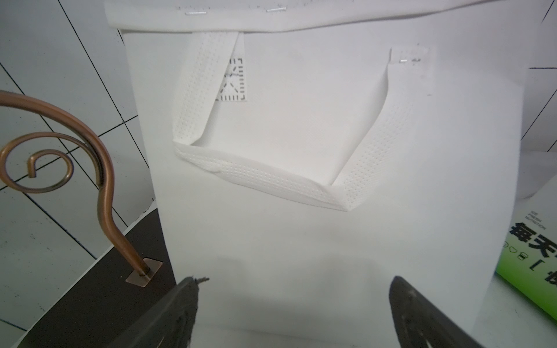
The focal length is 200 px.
gripper pushed 0.07 m where it points... still short of the white bag @ x=372, y=117? Return a boolean.
false
From the wrist camera's point of view, how high or low is the white bag @ x=372, y=117 relative to the gripper's aim in meters? Round it.
up 0.07 m
Which way should the end effector shift to line up with the white bag @ x=372, y=117, left or right?
right
